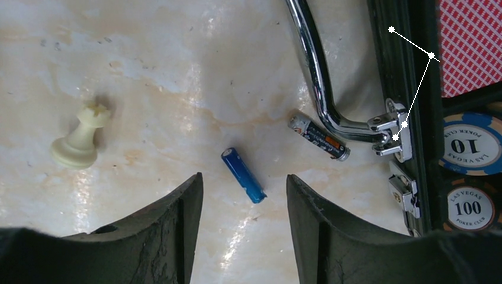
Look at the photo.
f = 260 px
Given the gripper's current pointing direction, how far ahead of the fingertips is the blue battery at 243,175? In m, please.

0.010 metres

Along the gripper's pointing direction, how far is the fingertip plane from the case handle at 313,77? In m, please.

0.033 metres

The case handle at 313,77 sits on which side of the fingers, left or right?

right

